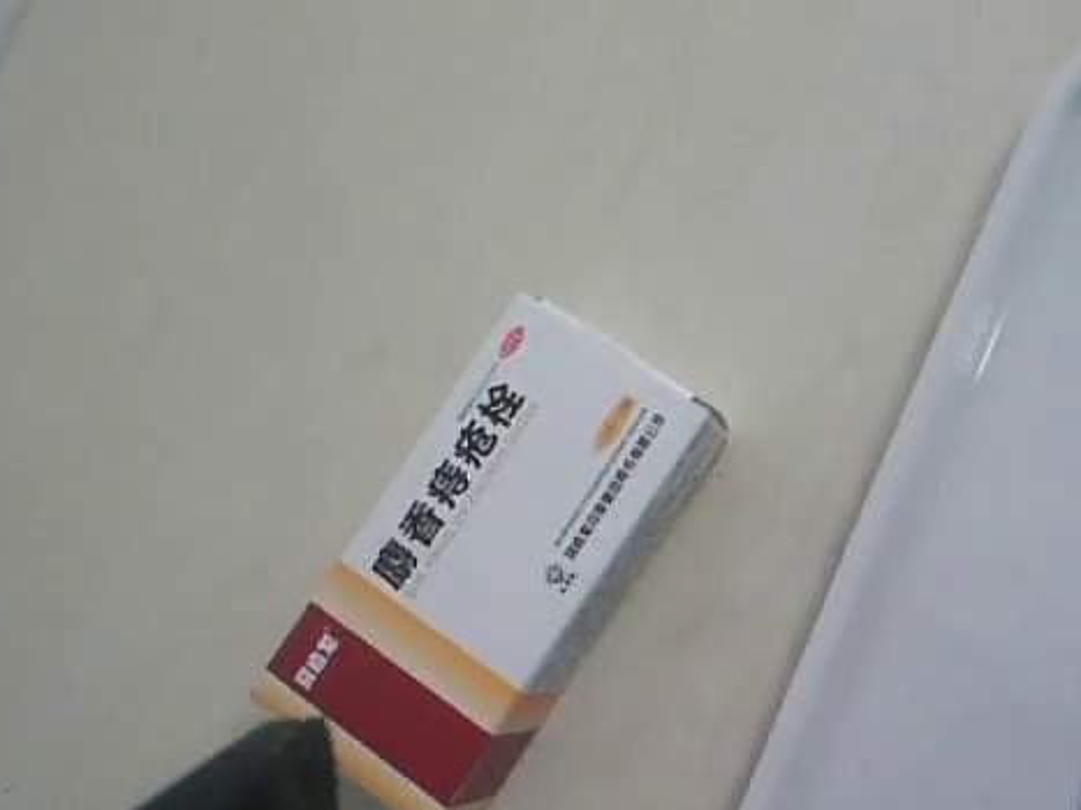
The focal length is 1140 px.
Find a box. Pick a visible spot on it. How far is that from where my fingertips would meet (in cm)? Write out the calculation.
Where the fingertips would meet: pixel (724, 807), depth ≈ 12.0 cm
Box: pixel (494, 558), depth ≈ 27.6 cm
Ahead = object depth - fingertip depth = 27.6 - 12.0 = 15.6 cm
Right of the fingertips ≈ -5.4 cm
Down from the fingertips ≈ -1.9 cm
Straight-line distance = √(ahead² + right² + down²) = √(15.6² + (-5.4)² + (-1.9)²) = 16.6 cm
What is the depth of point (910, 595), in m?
0.287
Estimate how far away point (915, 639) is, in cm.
28.5
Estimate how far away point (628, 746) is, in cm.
29.7
